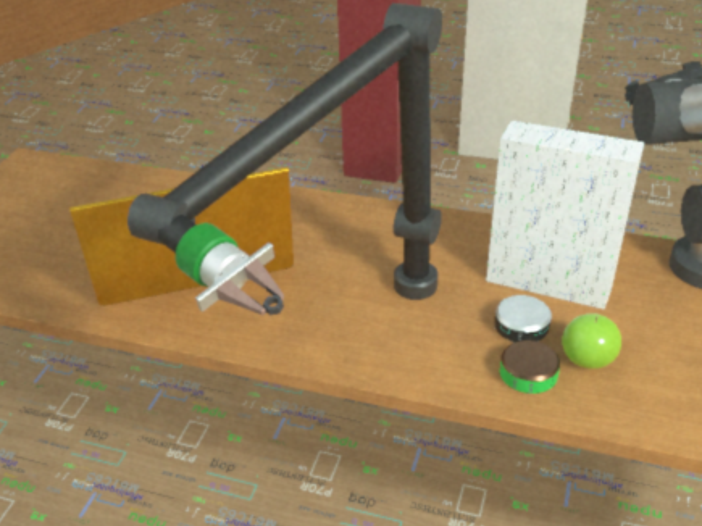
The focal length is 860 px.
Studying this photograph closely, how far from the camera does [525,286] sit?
1454mm

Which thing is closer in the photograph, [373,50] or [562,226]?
[373,50]

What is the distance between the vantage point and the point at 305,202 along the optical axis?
1.688 meters

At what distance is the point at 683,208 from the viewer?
1.452 m

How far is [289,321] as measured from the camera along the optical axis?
1.411 m

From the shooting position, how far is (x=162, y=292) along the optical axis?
1.472m

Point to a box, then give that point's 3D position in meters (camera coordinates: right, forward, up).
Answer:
(560, 212), at (0.319, 1.344, 0.077)

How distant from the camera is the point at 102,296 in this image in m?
1.435

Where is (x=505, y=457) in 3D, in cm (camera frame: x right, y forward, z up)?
(36.8, 205.8, -46.5)

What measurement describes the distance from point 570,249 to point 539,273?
2.88 inches

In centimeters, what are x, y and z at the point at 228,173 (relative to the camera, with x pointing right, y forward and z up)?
(-15.2, 105.7, 11.0)

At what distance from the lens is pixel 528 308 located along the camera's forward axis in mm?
1369

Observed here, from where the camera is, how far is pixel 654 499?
1957mm

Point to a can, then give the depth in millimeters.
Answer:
[522, 318], 1351 millimeters

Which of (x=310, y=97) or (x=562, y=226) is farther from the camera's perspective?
(x=562, y=226)

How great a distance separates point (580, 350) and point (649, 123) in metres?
0.369

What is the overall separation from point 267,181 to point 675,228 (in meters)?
1.805

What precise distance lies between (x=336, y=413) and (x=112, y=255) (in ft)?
3.142
